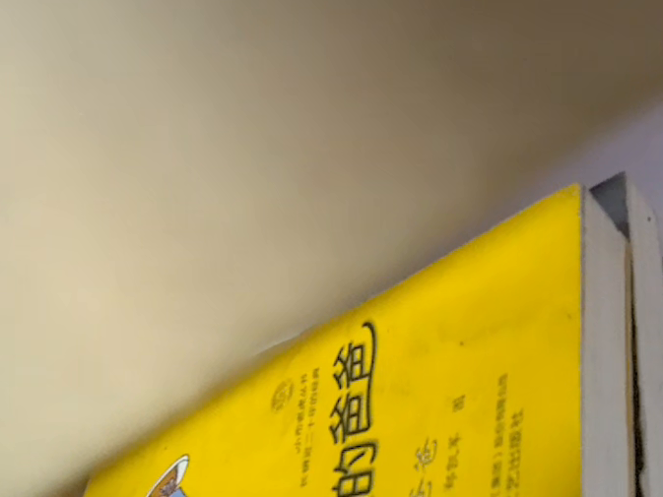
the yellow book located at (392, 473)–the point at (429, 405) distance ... 1.5 centimetres
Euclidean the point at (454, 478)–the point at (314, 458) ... 5.0 centimetres
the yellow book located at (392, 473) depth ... 13.6 centimetres
